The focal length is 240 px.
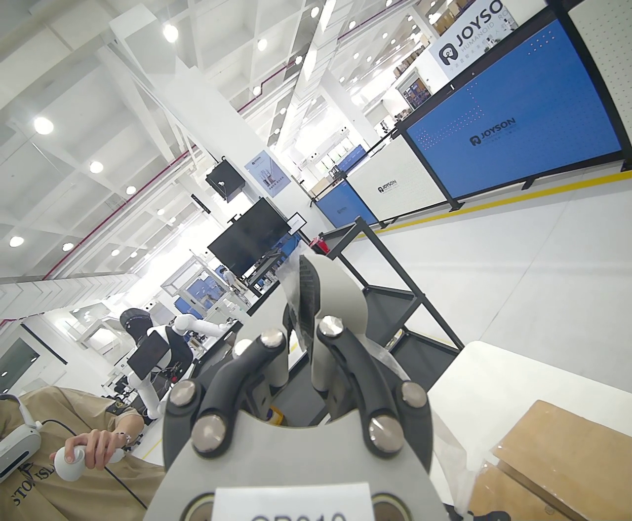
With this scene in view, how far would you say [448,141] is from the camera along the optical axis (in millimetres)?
2169

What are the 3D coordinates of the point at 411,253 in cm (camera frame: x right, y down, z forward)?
(105.9, -3.2, 258.3)

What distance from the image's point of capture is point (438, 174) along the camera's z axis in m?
2.475

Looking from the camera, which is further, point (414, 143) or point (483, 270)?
point (414, 143)

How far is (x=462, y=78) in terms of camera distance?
1.768 meters

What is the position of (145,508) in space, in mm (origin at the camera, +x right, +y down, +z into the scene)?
(-448, 663, 559)

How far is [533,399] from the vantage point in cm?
47.4

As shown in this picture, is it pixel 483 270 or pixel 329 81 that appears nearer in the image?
pixel 483 270

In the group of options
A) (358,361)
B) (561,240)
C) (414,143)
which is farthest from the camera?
(414,143)

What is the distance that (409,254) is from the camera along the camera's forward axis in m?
2.613

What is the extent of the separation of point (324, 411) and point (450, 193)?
2568mm

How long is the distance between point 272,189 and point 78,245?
3.786 meters

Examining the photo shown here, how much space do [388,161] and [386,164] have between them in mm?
53

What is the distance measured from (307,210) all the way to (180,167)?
8.765ft

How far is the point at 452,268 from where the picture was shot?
1906 millimetres

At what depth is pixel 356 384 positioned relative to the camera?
0.236 ft

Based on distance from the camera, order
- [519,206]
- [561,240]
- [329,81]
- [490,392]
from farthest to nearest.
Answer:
1. [329,81]
2. [519,206]
3. [561,240]
4. [490,392]

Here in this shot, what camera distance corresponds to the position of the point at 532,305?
1.205 m

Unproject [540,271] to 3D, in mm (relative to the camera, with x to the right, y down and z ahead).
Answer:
(1320, 78, 1319)

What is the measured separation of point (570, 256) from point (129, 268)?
23.172ft

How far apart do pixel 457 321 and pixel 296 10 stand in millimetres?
4837

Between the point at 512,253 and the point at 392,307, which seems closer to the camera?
the point at 392,307

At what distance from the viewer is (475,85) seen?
1.727 m
